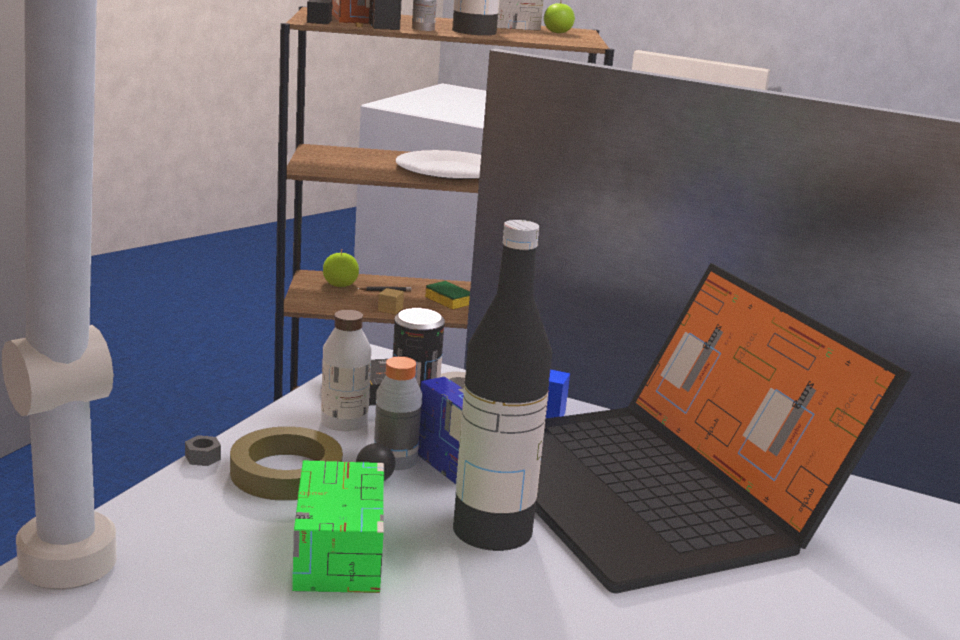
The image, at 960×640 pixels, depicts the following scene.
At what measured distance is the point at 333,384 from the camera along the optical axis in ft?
4.180

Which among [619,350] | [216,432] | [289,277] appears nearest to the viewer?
[619,350]

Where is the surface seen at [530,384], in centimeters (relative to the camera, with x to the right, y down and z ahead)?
(4.4, 5.6, 103.7)

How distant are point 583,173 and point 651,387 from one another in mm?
418

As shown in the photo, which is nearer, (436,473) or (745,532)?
(745,532)

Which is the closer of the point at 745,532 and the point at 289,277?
the point at 745,532

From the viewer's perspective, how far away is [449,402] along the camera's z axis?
1186 millimetres

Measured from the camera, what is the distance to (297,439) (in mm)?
1226

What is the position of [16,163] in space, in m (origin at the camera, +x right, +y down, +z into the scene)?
(-1.093, -0.369, 2.804)

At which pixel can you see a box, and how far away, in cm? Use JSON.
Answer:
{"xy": [339, 528], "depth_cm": 99.3}

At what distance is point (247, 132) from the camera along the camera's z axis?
4773mm

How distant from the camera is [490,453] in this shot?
3.470ft

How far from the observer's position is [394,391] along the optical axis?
1.193m

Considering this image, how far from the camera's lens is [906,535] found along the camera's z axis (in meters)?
1.178

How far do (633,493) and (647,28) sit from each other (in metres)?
3.674

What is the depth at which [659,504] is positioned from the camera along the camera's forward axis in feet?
3.840

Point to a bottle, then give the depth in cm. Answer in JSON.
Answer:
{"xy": [346, 374], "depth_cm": 126.7}

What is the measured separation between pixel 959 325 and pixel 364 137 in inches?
89.56

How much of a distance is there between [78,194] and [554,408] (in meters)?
0.638
